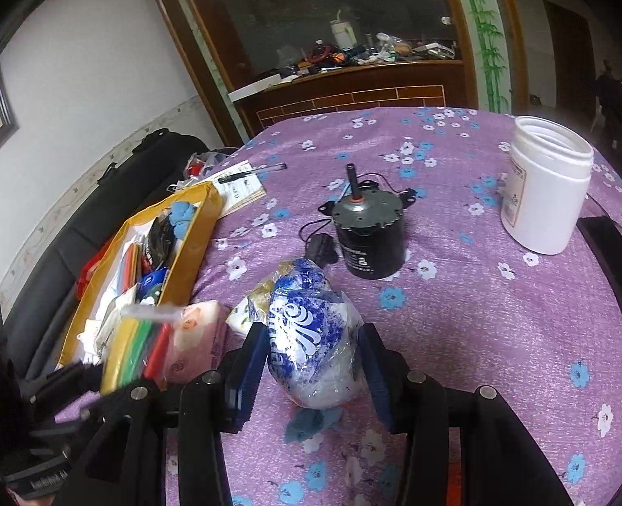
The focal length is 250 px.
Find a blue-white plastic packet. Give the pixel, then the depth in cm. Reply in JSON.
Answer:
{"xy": [312, 338], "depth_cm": 11.0}

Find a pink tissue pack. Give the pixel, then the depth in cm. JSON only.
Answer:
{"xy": [193, 334], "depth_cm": 19.1}

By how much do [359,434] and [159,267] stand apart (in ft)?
0.953

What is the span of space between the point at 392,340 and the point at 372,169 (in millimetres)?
247

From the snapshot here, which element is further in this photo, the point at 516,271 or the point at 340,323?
the point at 516,271

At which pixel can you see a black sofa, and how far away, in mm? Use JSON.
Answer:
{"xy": [100, 211], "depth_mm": 893}

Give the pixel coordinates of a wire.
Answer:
(308, 225)

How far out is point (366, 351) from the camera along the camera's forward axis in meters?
0.101

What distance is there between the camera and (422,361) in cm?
14.7

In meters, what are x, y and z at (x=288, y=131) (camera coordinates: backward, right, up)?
(-0.575, -0.056, 0.304)

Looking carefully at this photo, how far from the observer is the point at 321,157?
0.406 m

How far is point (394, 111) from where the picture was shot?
459 mm

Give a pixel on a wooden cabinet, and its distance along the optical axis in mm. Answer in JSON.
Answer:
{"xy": [353, 88], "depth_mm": 919}

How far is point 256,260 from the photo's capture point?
0.876ft

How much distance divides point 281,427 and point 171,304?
6.34 inches

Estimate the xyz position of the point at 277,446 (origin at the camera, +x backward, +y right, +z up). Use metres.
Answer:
(-0.132, -0.022, -0.129)

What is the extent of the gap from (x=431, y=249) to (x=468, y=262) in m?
0.036

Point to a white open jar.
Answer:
(546,187)

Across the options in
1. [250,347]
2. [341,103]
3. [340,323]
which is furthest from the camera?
[341,103]

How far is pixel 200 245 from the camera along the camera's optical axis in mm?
298

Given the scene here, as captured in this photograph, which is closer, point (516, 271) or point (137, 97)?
point (516, 271)

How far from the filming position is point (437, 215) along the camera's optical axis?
0.777ft

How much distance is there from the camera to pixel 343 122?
50.0 cm
